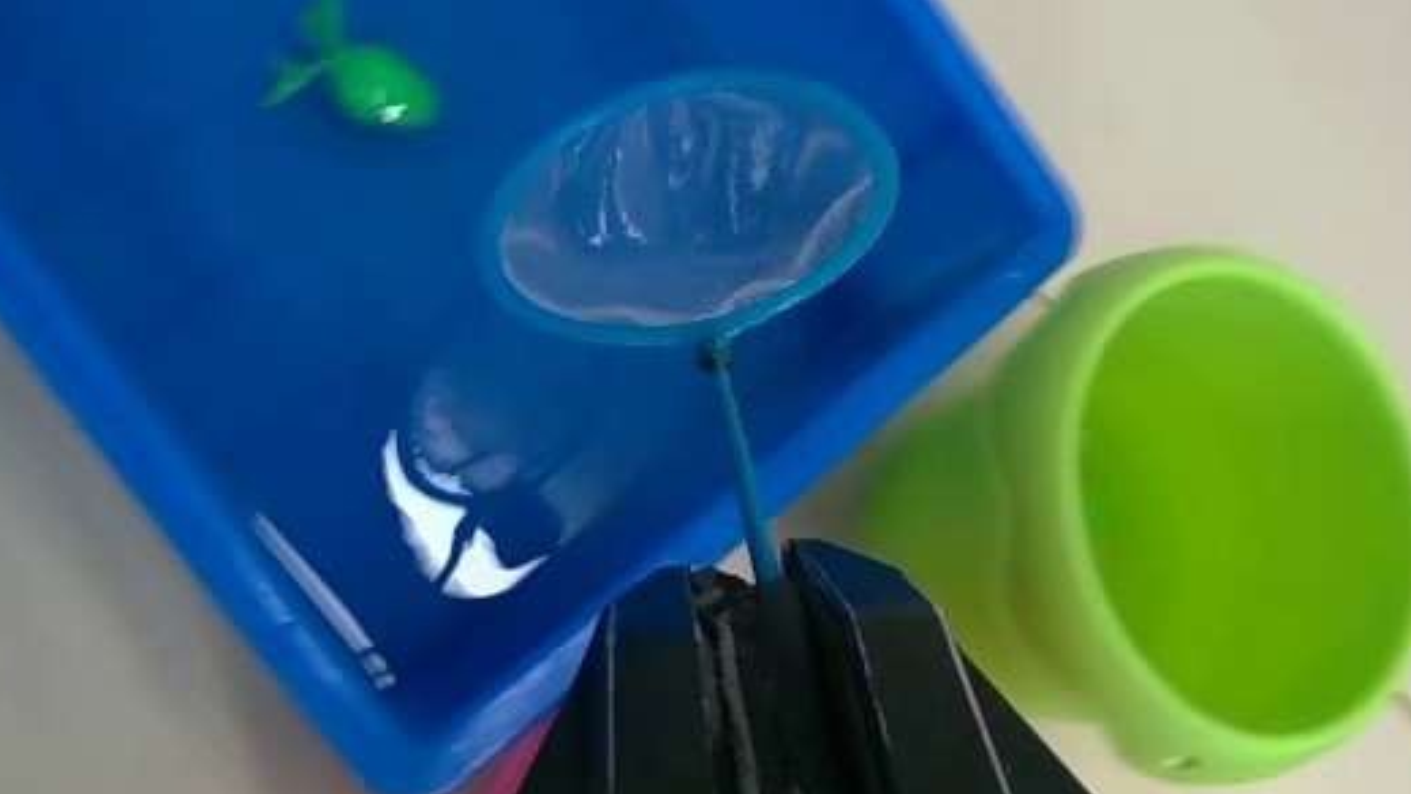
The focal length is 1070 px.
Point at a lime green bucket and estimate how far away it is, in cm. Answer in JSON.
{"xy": [1257, 531], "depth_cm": 25.6}
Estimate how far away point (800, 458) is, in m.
0.218
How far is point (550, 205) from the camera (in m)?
0.201
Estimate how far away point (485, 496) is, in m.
0.242
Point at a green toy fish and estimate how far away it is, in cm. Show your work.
Pixel: (381, 91)
Edge pixels: (309, 42), (437, 103)
Size in pixels = √((437 − 309)² + (103 − 42)²) = 142 px
Actual size ≈ 3.2 cm
Distance = focal length × actual size / size in pixels = 1070 × 3.2 / 142 = 24.1 cm
